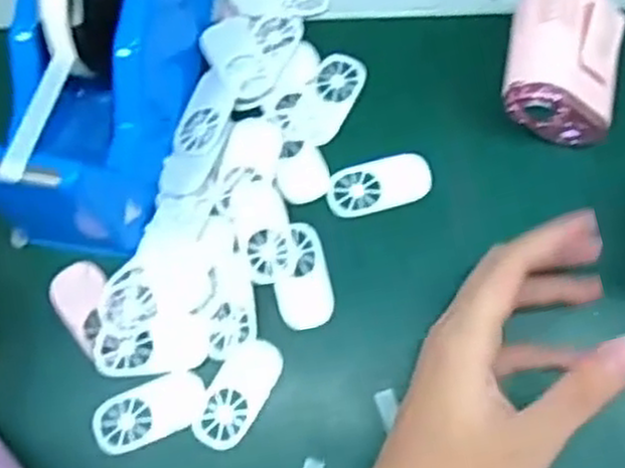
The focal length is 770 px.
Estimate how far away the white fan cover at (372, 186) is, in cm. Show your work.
Edge pixels: (326, 199), (431, 172)
Real span ~ 6.2 cm
Apparent span = sqrt((431 - 326)**2 + (199 - 172)**2) = 108 px
Depth = focal length * real span / apparent span = 770 * 6.2 / 108 = 44.2 cm
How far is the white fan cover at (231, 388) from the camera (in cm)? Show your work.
Edge pixels: (269, 342), (206, 446)
Real span ~ 6.4 cm
Apparent span = sqrt((269 - 206)**2 + (446 - 342)**2) = 122 px
Depth = focal length * real span / apparent span = 770 * 6.4 / 122 = 40.4 cm
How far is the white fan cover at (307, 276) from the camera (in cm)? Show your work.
Edge pixels: (291, 224), (315, 328)
Real span ~ 5.8 cm
Apparent span = sqrt((315 - 291)**2 + (328 - 224)**2) = 107 px
Depth = focal length * real span / apparent span = 770 * 5.8 / 107 = 41.7 cm
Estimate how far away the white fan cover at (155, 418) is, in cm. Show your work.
Edge pixels: (94, 436), (205, 389)
Real span ~ 6.3 cm
Apparent span = sqrt((205 - 94)**2 + (436 - 389)**2) = 121 px
Depth = focal length * real span / apparent span = 770 * 6.3 / 121 = 40.1 cm
